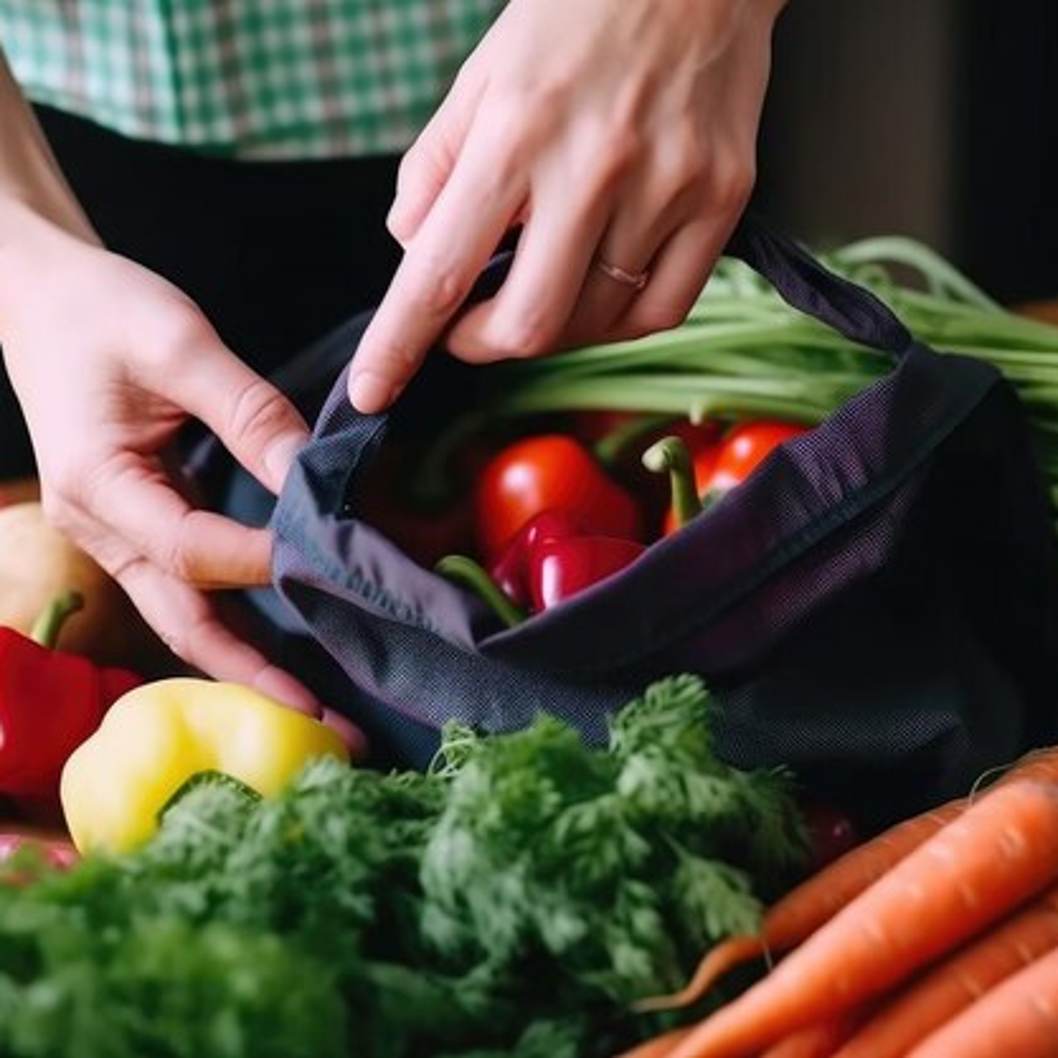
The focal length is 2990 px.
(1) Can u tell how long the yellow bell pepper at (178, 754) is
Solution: 80 mm
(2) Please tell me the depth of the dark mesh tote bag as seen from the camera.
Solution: 849 mm
